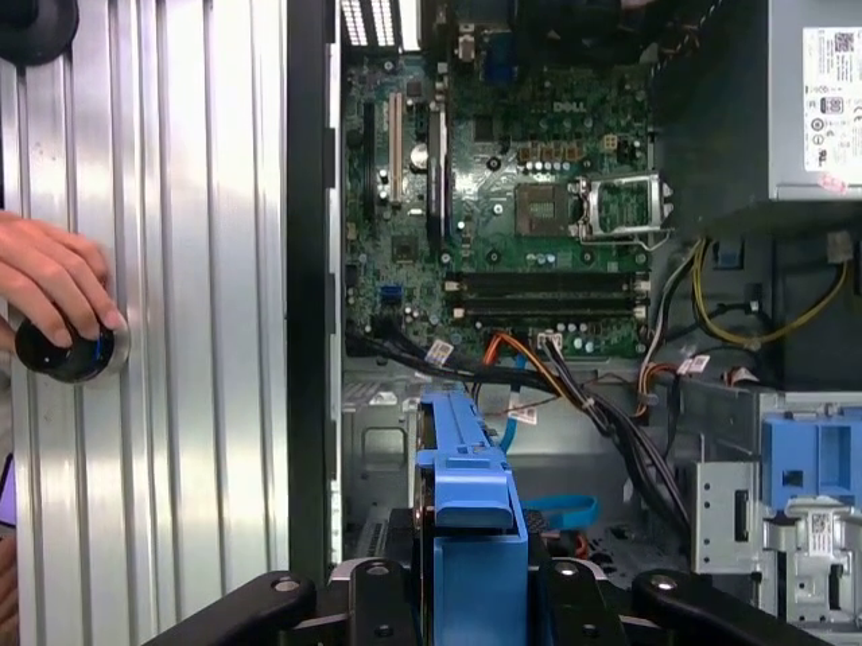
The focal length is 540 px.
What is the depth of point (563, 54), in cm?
36.6
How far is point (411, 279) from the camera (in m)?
0.426
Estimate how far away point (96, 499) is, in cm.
44.7
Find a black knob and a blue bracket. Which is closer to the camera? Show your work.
Black knob: at (76, 364), depth: about 40.5 cm
Blue bracket: at (480, 534), depth: about 12.3 cm
Comparison: 12.3 < 40.5
Closer to the camera: blue bracket
